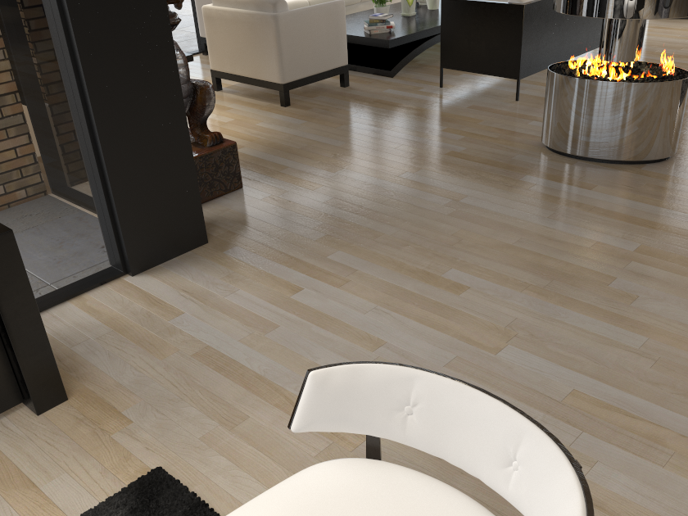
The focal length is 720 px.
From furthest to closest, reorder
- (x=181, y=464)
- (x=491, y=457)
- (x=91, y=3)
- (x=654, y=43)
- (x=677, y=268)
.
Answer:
(x=654, y=43) → (x=677, y=268) → (x=91, y=3) → (x=181, y=464) → (x=491, y=457)

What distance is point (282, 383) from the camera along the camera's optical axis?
2856 millimetres

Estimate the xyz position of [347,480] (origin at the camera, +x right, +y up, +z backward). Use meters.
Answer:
(0.01, -0.55, -1.76)

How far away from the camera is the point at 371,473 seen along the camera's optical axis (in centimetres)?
179

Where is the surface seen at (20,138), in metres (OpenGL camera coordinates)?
(-1.41, 0.52, -3.24)

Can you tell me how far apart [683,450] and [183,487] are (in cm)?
169

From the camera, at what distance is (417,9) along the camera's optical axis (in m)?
8.19

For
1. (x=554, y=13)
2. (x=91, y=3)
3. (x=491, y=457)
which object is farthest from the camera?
(x=554, y=13)

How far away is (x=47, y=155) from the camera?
3351 mm

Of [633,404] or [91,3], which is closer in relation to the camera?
[633,404]

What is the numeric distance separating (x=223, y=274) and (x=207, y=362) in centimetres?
77

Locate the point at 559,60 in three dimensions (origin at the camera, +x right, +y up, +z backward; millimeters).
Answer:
(1880, 1721, -6440)

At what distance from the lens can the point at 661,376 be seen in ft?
9.05

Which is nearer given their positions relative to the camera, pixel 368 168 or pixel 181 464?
pixel 181 464

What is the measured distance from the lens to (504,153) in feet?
16.5

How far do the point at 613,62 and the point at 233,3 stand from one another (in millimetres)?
3317

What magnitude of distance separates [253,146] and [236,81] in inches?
57.1

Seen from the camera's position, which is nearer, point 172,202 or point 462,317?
point 462,317

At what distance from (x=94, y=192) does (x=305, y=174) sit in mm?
1644

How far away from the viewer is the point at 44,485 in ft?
7.95

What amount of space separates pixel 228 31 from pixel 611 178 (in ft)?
11.8

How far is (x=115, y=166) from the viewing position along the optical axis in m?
3.50

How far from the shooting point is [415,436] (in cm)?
178
